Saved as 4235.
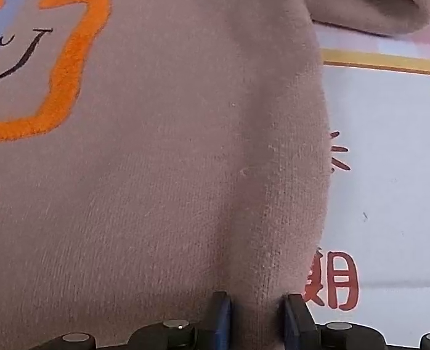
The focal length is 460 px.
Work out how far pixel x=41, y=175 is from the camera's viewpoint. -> 17.9 centimetres.
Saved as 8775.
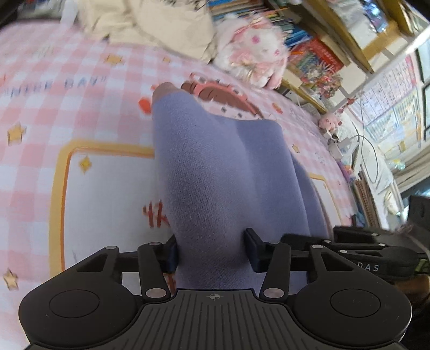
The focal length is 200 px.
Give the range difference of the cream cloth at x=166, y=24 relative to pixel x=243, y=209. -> 14.8 centimetres.
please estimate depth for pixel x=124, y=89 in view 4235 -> 20.3 centimetres.
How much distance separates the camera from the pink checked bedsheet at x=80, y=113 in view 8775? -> 17.9 centimetres.
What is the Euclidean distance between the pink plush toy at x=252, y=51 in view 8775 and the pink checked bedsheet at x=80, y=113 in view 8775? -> 37.4 centimetres.
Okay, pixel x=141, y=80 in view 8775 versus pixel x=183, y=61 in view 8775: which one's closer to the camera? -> Pixel x=141, y=80 in view 8775.
